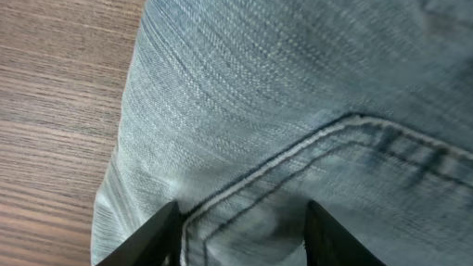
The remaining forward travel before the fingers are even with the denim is 36 millimeters.
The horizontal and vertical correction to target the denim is 34 millimeters right and 31 millimeters up.
